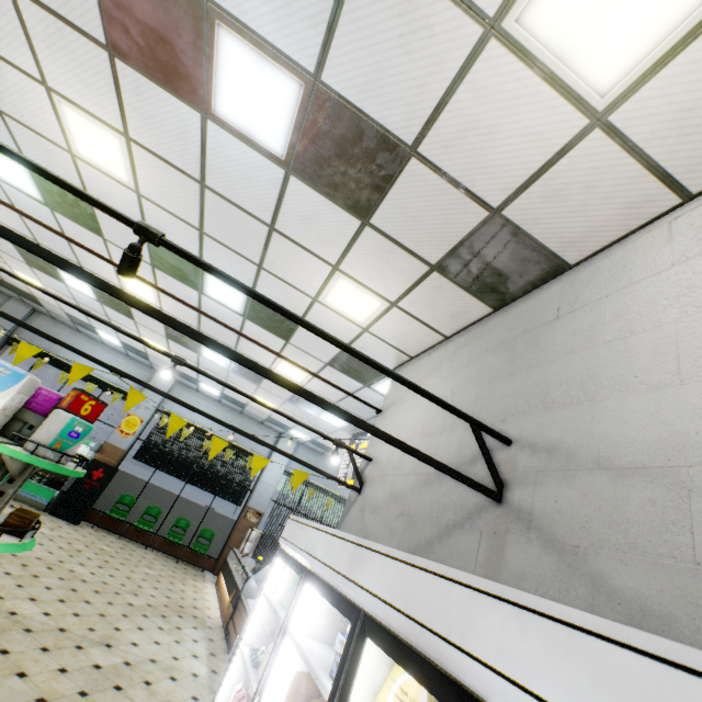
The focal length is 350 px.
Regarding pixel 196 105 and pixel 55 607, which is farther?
pixel 55 607

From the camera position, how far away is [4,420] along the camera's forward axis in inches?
107

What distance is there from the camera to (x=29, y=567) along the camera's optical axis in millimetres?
5992

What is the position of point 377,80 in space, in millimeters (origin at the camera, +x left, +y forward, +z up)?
(-192, 2512, 1935)

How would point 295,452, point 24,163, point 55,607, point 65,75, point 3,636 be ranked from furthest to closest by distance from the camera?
point 295,452
point 55,607
point 3,636
point 65,75
point 24,163

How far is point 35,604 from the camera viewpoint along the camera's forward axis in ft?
16.2

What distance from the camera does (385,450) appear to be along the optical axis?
15.3ft

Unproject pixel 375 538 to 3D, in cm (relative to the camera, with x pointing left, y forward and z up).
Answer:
(-26, 377, -201)

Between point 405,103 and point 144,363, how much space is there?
13019mm

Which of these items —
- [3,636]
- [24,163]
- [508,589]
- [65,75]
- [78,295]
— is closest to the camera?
[508,589]

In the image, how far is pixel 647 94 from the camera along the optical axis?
2055 millimetres

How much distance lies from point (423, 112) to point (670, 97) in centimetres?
145

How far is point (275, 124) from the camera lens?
308 cm

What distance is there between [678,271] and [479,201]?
4.76ft

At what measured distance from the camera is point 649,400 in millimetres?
1965

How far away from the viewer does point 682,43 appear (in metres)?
1.85

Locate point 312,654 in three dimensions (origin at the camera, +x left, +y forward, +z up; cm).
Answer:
(24, 214, -185)

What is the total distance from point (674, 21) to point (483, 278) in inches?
82.0

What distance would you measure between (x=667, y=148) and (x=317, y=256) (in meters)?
3.20

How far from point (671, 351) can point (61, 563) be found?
9768 millimetres

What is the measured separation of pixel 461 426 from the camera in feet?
11.3

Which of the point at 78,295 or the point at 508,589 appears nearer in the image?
the point at 508,589

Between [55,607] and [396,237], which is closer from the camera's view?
[396,237]
